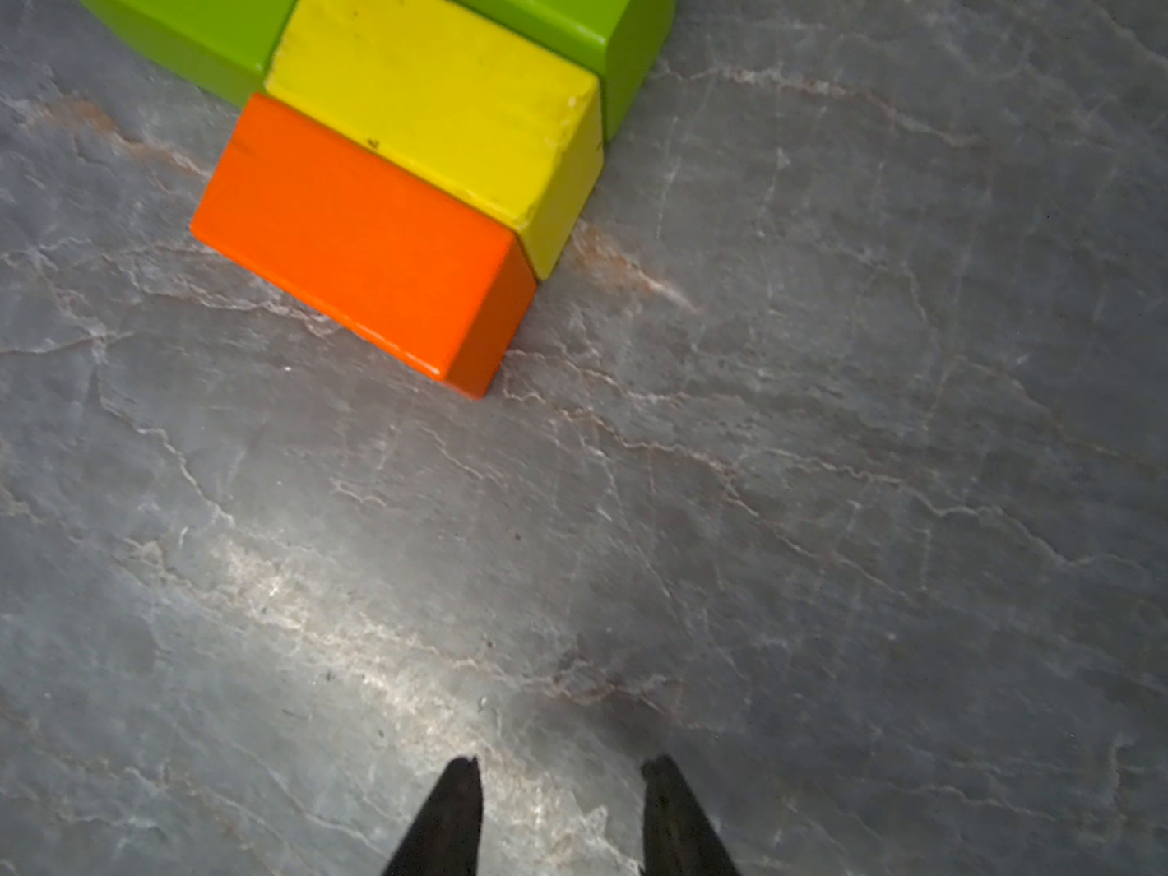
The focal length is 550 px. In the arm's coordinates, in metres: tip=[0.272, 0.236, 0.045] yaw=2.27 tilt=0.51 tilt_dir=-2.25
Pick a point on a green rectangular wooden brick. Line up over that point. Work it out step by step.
Green rectangular wooden brick: at (213, 39)
Going straight down, the gripper lands at: (570, 718)
Offset right in the image ≈ -0.070 m
Offset up in the image ≈ 0.132 m
Image right, in the arm's axes = (cos(yaw), sin(yaw)) = (cos(2.27), sin(2.27)) = (-0.644, 0.765)
Image up, in the arm's axes = (-sin(yaw), cos(yaw)) = (-0.765, -0.644)
Move = offset right × image right + offset up × image up = -0.070 × (-0.644, 0.765) + 0.132 × (-0.765, -0.644) = (-0.056, -0.139) m
New position = tip + move = (0.272, 0.236) + (-0.056, -0.139) = (0.216, 0.097) m
Length of the move = √((-0.056)² + (-0.139)²) = 0.150 m
Lined up before moving (within 0.02 m)? 0.150 ≥ 0.02, so no
